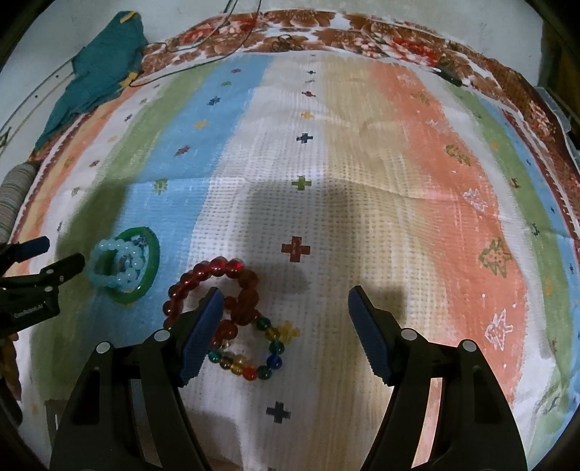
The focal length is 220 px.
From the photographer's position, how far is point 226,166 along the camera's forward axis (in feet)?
0.659

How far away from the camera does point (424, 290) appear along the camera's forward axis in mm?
137

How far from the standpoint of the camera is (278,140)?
8.37 inches

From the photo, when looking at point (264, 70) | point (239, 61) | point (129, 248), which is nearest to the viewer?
point (129, 248)

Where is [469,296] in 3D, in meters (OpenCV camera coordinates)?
(0.144, 0.048, 0.131)

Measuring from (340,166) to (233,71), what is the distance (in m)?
0.320

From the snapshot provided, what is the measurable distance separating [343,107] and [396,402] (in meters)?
0.295

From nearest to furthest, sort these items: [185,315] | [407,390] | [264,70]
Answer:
[407,390] → [185,315] → [264,70]

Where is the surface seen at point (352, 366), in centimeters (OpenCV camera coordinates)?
(3.9, 8.2, 11.9)

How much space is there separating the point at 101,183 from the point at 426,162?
397 millimetres

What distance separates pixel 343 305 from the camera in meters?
0.138

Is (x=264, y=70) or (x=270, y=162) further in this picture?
(x=264, y=70)

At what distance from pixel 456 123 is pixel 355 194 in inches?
10.12

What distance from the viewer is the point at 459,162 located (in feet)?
0.641

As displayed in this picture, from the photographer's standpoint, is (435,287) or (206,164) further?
(206,164)

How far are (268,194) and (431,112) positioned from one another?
0.288 metres

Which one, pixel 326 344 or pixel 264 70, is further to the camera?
pixel 264 70

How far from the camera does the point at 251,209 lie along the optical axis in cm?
17.5

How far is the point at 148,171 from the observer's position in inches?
8.39

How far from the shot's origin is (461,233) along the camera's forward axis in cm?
15.4

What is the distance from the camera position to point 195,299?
0.146 m

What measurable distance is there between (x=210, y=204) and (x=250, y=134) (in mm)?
97

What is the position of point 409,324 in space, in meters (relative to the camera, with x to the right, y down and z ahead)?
(0.081, 0.060, 0.128)
